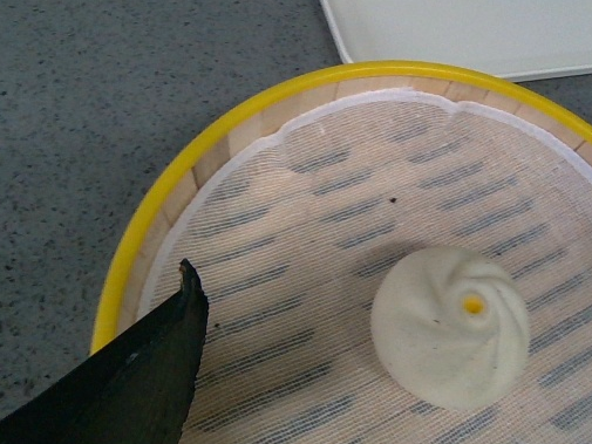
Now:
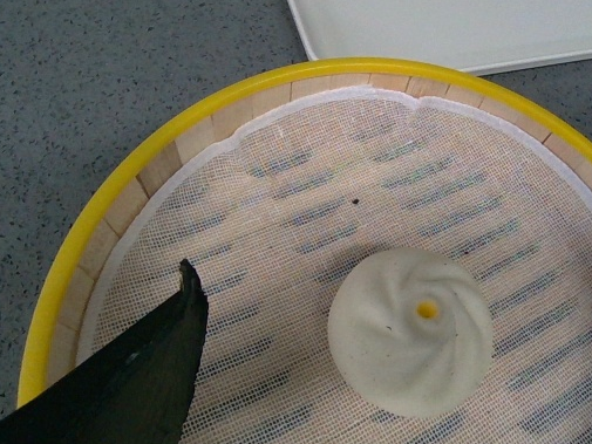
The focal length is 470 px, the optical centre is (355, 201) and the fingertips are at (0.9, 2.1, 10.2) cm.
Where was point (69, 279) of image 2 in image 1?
[131, 264]
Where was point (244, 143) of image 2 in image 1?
[287, 139]
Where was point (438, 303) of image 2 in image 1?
[483, 299]
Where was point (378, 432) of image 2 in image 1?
[417, 423]
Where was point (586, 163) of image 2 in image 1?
out of view
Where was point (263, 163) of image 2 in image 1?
[304, 159]
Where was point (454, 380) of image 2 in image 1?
[496, 373]
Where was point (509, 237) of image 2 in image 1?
[539, 240]
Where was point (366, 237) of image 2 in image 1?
[403, 234]
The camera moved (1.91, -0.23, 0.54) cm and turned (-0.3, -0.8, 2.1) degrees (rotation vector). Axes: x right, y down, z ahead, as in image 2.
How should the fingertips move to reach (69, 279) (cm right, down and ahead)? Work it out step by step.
Match in image 1: (131, 264)
Lens distortion: small
Corrected for the turn = (131, 264) rotated by (0.3, 0.8, -2.1) degrees = (142, 269)
Parallax in x = 142 - 69 = 73 px
Pixels from centre = 142 - 355 = -213 px
Depth = (focal length × move right - pixels from centre × move ahead) / parallax = (470 × 1.91 - (-213) × 0.54) / 73 = (897.7 - (-115.02)) / 73 = 1012.72 / 73 = 13.9 cm
Right of the camera = (x - centre x) × depth / focal length = (69 - 355) × 13.9 / 470 = -8.5 cm
Down from the camera = (y - centre y) × depth / focal length = (279 - 201) × 13.9 / 470 = 2.3 cm
From the fingertips = (right, down, depth) - fingertips = (-8.5, 2.3, 13.9) - (0.9, 2.1, 10.2) = (-9.4, 0.2, 3.7) cm
Between the fingers? no
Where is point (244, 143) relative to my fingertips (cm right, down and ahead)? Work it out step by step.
Match in image 1: (287, 139)
Lens distortion: small
Corrected for the turn = (287, 139) rotated by (0.3, 0.8, -2.1) degrees = (291, 139)
Parallax in x = 291 - 244 = 47 px
Pixels from centre = 291 - 355 = -64 px
Depth = (focal length × move right - pixels from centre × move ahead) / parallax = (470 × 1.91 - (-64) × 0.54) / 47 = (897.7 - (-34.56)) / 47 = 932.26 / 47 = 19.8 cm
Right of the camera = (x - centre x) × depth / focal length = (244 - 355) × 19.8 / 470 = -4.7 cm
Down from the camera = (y - centre y) × depth / focal length = (143 - 201) × 19.8 / 470 = -2.4 cm
From the fingertips = (right, down, depth) - fingertips = (-4.7, -2.4, 19.8) - (0.9, 2.1, 10.2) = (-5.6, -4.5, 9.6) cm
Between the fingers? no
